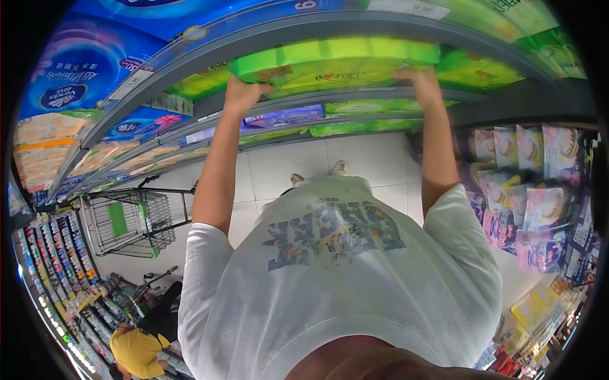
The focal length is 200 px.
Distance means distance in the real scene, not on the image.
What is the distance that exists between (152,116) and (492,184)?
3.495 ft

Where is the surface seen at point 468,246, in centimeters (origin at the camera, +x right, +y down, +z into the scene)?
(20.7, 7.1, 18.4)

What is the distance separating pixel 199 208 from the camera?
0.293 m

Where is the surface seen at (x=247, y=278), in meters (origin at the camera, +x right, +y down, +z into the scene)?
(-0.077, 0.108, 0.218)

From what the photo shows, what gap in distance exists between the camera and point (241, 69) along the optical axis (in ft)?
0.744

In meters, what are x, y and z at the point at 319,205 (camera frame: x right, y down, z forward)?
(0.018, 0.023, 0.327)

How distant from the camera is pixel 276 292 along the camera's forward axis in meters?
0.196

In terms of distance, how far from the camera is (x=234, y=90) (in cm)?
28.3

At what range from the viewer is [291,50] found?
0.716ft

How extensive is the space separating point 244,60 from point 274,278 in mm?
296

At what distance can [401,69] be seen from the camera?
272 mm

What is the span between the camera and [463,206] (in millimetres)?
251

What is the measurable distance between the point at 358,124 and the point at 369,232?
36.37 inches

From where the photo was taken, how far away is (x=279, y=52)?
8.65 inches

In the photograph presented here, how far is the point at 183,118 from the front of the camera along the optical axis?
493 millimetres

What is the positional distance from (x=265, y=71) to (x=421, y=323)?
366mm
